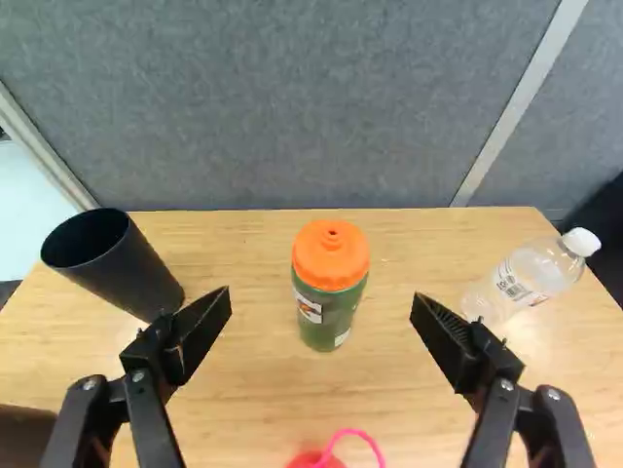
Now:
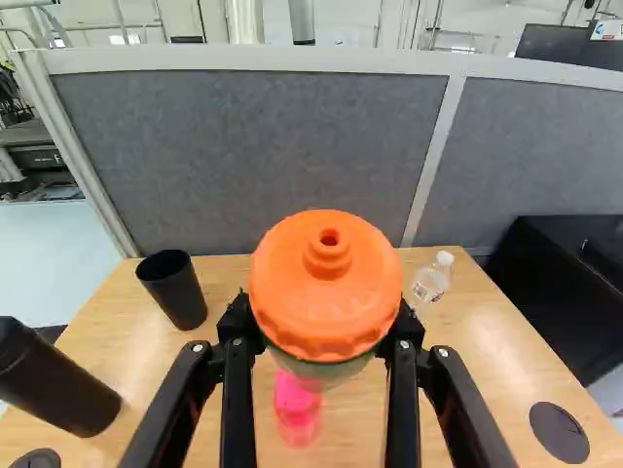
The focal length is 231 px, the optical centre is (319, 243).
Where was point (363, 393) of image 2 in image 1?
[408, 437]
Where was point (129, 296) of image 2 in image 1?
hidden
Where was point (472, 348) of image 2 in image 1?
[563, 366]
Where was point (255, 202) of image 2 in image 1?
[248, 133]
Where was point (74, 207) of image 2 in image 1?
hidden
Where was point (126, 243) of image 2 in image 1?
[75, 192]
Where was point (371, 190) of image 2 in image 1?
[428, 117]
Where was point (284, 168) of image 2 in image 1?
[292, 71]
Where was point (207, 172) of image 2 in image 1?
[167, 77]
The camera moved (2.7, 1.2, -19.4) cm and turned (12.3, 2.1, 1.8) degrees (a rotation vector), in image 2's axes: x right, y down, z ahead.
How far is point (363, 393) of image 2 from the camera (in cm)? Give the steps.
Match in image 1: (408, 437)
Lens distortion: small
With the camera's turn undone = (408, 437) rotated by (-12.3, -2.1, -1.8) degrees = (427, 534)
Parallax in y = 534 − 393 = 141 px
Pixels from centre = 534 − 243 = 291 px
Depth = (focal length × move down − pixels from centre × move ahead) / parallax = (231 × 1.2 − 291 × (-19.4)) / 141 = (277.2 − (-5645.4)) / 141 = 5922.6 / 141 = 42.0 cm
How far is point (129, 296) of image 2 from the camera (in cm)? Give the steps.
Match in image 1: hidden, so can't triangulate
Depth by eye ≈ 57.4 cm
